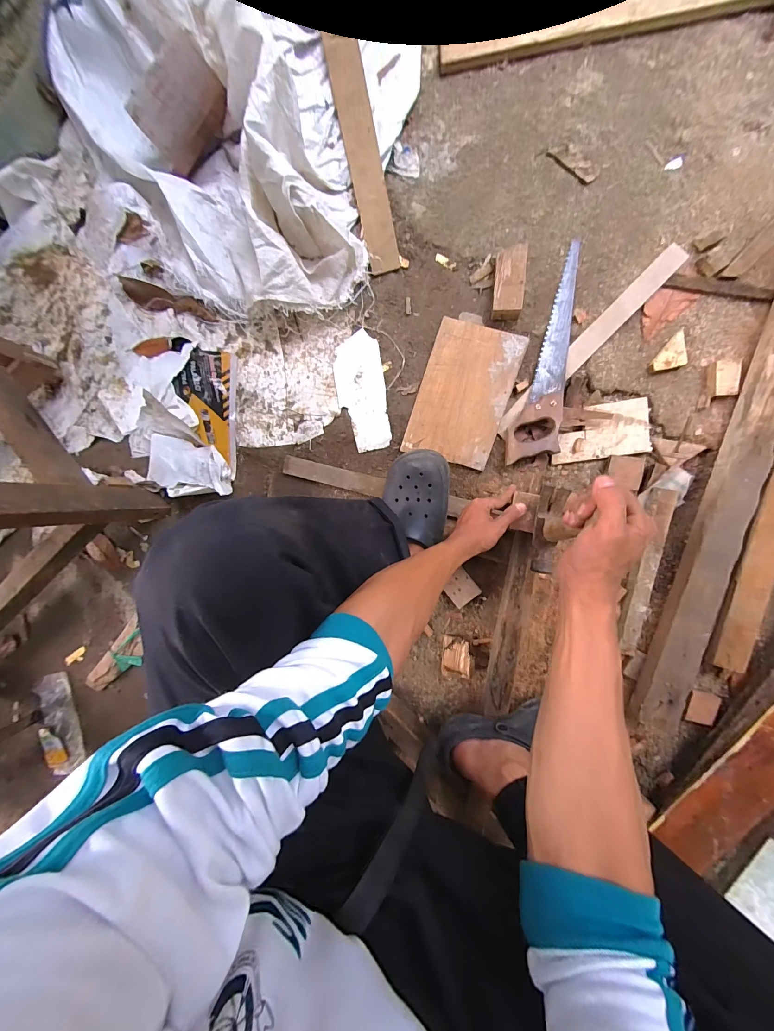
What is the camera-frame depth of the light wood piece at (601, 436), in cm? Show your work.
Edge pixels: (551, 457), (651, 443)
Real size across the view ≈ 19.3 cm
Size in the image = √((651 − 551)² + (457 − 443)²) = 101 px
Focal length ≈ 340 px
Distance = focal length × real size / size in the image = 340 × 19.3 / 101 = 65.0 cm
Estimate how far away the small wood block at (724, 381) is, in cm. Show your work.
Edge pixels: (724, 359), (724, 398)
Real size across the view ≈ 6.8 cm
Size in the image = 398 − 359 = 39 px
Distance = focal length × real size / size in the image = 340 × 6.8 / 39 = 59.3 cm
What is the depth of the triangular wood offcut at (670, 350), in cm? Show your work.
Edge pixels: (683, 331), (650, 373)
Real size across the view ≈ 9.6 cm
Size in the image = √((683 − 650)² + (373 − 331)²) = 53 px
Distance = focal length × real size / size in the image = 340 × 9.6 / 53 = 61.6 cm
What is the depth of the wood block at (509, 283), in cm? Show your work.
Edge pixels: (512, 245), (506, 323)
Real size across the view ≈ 14.6 cm
Size in the image = √((512 − 506)² + (323 − 245)²) = 78 px
Distance = focal length × real size / size in the image = 340 × 14.6 / 78 = 63.6 cm
